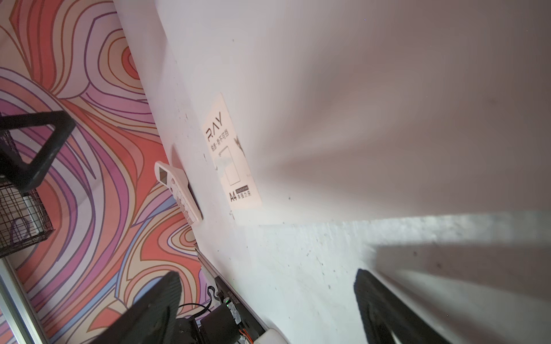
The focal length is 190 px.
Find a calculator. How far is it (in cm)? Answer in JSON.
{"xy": [178, 191], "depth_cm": 39.3}
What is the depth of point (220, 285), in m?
0.408
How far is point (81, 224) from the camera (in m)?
0.486
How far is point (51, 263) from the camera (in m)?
0.455
